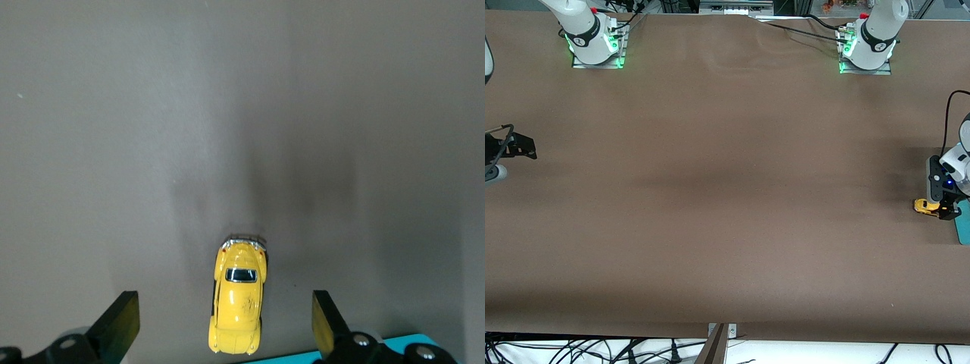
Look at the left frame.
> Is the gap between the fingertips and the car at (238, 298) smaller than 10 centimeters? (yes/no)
Yes
